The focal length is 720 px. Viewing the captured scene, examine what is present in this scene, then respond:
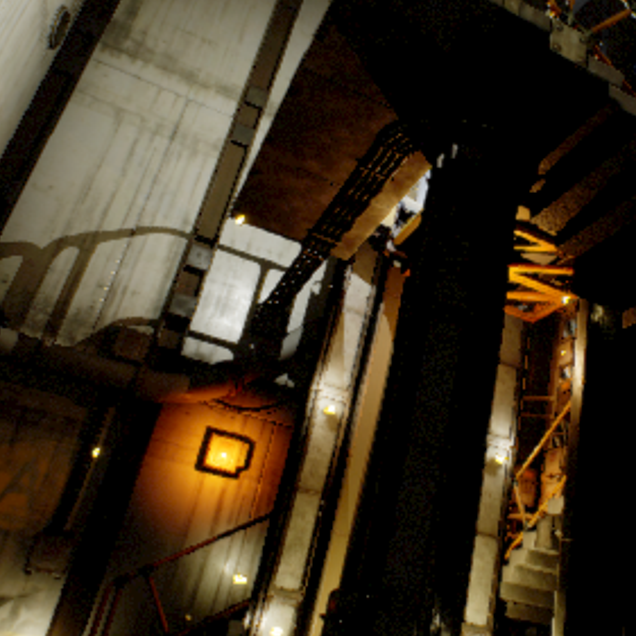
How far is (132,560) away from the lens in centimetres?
1268

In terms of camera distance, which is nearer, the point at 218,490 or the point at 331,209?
the point at 331,209

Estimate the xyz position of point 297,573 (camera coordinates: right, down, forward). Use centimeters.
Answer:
(-19, 362, 1073)

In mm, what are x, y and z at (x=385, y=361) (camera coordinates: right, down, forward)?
(1201, 692, 12080)

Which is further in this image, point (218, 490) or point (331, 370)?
point (218, 490)

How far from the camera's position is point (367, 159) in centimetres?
936

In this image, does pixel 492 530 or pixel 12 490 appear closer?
pixel 492 530

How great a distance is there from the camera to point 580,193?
7.69 metres

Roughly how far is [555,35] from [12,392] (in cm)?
1028

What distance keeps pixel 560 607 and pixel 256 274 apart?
29.4ft

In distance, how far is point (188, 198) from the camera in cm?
1493

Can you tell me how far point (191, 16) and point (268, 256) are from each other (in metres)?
5.72

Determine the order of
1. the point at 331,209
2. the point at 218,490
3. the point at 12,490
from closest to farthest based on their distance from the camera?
the point at 331,209, the point at 12,490, the point at 218,490

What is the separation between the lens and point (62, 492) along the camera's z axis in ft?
41.7

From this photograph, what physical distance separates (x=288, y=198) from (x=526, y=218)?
350cm

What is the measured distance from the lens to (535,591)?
1178cm

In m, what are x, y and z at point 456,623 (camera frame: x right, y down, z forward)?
(1.44, 3.07, 7.32)

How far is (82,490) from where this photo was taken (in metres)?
12.8

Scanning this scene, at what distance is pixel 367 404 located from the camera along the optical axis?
1176 centimetres

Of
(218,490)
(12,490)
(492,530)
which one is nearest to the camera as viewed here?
(492,530)

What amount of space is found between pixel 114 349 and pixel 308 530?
191 inches

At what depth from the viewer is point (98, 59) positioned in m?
15.3

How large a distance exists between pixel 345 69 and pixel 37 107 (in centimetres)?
857
